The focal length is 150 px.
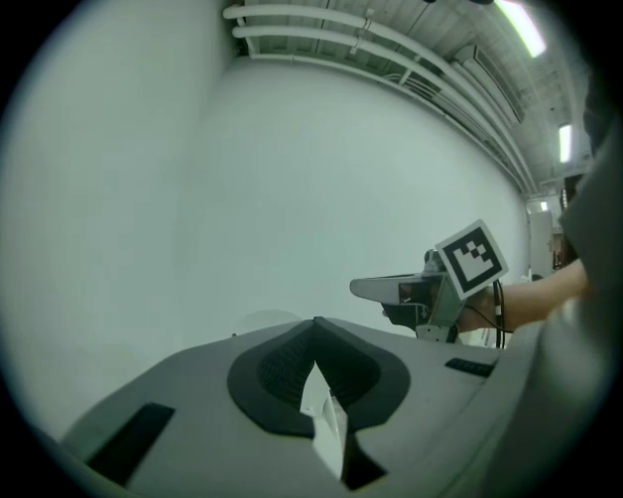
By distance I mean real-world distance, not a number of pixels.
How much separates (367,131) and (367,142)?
0.09 meters

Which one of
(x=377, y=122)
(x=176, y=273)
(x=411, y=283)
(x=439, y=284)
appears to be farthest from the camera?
(x=377, y=122)

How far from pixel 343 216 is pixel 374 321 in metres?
0.60

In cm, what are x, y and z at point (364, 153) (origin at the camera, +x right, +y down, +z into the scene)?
(30.2, -54.3, 73.8)

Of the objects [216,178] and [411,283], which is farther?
[216,178]

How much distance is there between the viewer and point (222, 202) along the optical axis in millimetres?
633

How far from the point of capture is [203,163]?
0.61 m

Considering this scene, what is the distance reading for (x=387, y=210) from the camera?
0.76 meters

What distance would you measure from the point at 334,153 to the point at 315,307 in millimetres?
803

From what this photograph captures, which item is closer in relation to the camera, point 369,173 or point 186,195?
point 186,195

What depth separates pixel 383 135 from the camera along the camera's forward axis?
76.0 cm

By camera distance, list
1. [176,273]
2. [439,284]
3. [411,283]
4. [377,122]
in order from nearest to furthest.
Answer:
1. [439,284]
2. [411,283]
3. [176,273]
4. [377,122]

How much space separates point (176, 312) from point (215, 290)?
0.963 feet

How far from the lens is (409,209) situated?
78.0 centimetres

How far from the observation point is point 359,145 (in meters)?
0.73

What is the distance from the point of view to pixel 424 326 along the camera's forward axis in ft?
0.51

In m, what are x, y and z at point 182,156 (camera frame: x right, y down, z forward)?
(-0.660, -0.476, 0.543)

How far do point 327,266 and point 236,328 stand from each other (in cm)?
55.4

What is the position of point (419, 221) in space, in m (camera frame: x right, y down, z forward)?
(0.656, -0.166, 0.792)

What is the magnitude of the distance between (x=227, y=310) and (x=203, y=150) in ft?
2.77

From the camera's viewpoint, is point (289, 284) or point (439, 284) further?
point (289, 284)

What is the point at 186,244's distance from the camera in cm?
60.4

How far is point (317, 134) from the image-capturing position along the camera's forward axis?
27.54 inches
